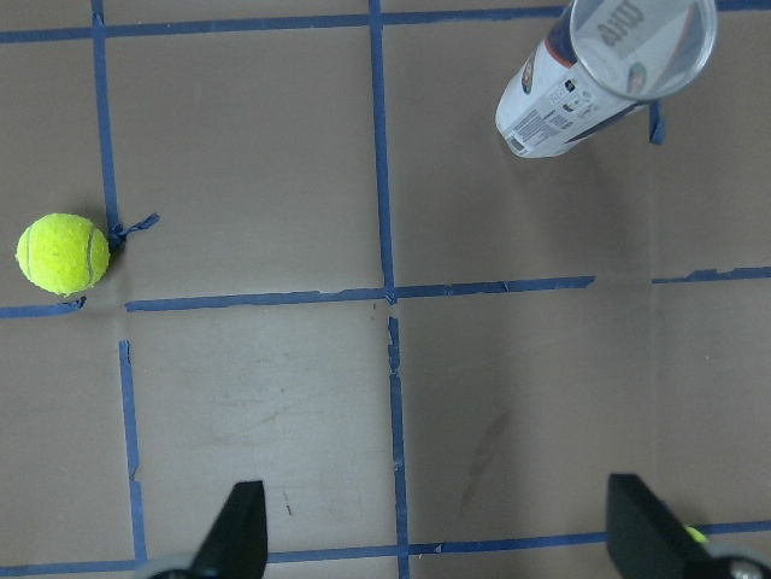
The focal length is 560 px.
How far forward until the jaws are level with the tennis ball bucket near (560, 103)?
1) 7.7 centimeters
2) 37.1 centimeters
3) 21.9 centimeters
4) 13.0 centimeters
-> 3) 21.9 centimeters
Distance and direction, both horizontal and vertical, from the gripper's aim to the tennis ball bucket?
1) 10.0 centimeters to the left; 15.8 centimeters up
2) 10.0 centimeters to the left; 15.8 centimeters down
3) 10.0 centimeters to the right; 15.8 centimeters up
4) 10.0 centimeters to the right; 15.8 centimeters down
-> 3) 10.0 centimeters to the right; 15.8 centimeters up
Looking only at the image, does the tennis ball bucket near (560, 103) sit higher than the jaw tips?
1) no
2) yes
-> 2) yes
